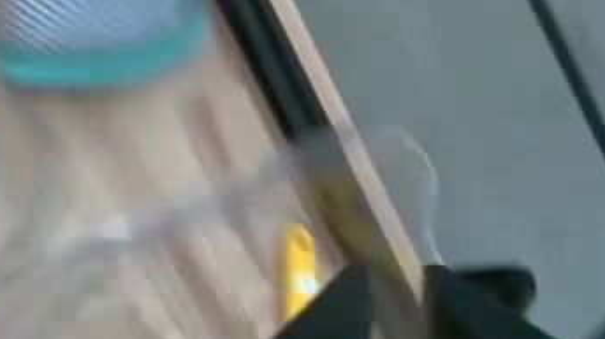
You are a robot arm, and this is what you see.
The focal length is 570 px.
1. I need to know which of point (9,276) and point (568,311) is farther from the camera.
Point (568,311).
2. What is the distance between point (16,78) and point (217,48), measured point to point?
10.3 centimeters.
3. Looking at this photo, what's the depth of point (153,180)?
29.1 centimeters.
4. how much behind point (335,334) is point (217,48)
24.8 centimeters.
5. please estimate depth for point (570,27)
164.2 centimeters.
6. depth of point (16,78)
25.7 centimeters.
